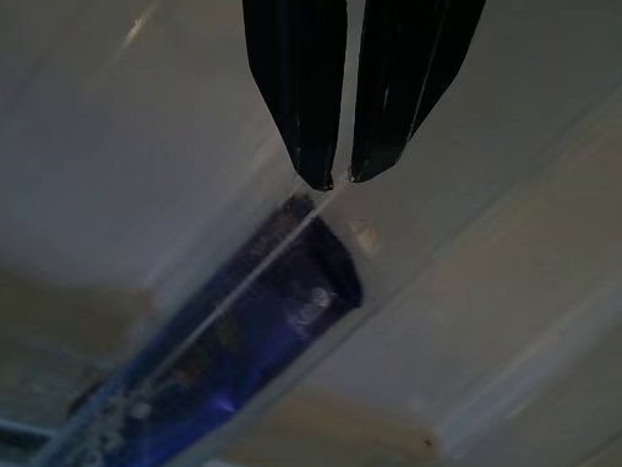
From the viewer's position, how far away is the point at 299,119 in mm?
79

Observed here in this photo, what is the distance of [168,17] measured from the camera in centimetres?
20.1

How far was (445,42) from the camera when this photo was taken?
0.234 ft

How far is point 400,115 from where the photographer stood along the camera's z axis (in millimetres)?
81

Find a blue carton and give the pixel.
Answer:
[209,373]

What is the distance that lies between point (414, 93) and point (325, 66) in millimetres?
16

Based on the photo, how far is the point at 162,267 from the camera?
247 mm

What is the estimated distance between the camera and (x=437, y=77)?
76mm

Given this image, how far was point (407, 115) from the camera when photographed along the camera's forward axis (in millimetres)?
81

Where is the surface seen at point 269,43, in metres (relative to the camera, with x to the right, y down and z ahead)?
(-0.006, -0.027, 0.070)

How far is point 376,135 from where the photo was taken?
8.5 cm

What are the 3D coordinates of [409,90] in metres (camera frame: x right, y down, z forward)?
(0.015, -0.022, 0.077)
